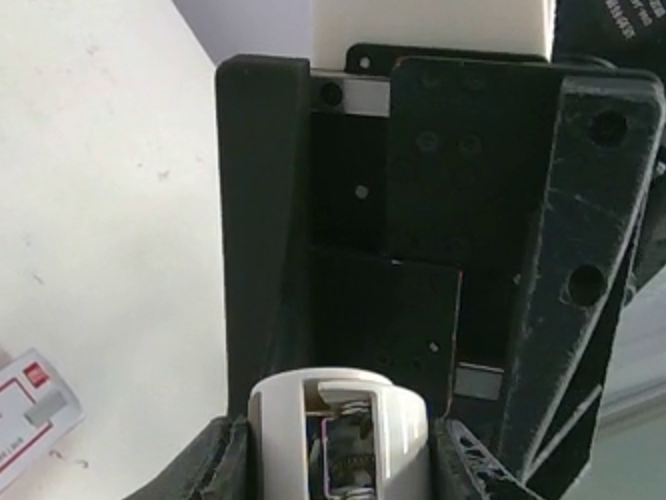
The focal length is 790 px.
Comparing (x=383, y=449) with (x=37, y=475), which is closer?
(x=383, y=449)

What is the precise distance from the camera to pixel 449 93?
17.7cm

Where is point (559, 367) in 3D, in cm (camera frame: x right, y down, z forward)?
(4.7, 2.4, 16.1)

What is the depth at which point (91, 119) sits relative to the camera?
504 millimetres

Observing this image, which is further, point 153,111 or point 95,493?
point 153,111

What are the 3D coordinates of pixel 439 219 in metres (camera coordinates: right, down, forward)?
(0.025, -0.007, 0.183)

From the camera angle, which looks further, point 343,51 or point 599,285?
point 343,51

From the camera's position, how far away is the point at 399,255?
0.19m

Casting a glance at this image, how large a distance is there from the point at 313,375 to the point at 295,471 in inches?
0.63

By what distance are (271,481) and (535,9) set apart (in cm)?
11.7

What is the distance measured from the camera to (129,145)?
53.0 cm

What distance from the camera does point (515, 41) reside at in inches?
7.09

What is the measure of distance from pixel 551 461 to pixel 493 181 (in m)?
0.07

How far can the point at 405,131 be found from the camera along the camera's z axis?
18.1 cm

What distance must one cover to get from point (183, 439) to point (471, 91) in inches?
12.16

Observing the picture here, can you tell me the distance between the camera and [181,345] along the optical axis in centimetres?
46.9

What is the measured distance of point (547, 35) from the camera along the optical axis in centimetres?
18.0

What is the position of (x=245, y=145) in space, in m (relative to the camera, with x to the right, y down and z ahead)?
(-0.020, -0.023, 0.183)

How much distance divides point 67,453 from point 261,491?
0.26m

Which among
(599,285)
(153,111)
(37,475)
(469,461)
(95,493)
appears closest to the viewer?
(469,461)

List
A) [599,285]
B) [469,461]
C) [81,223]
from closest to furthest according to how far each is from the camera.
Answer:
[469,461], [599,285], [81,223]

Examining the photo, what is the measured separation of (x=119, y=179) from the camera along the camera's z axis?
0.50 meters
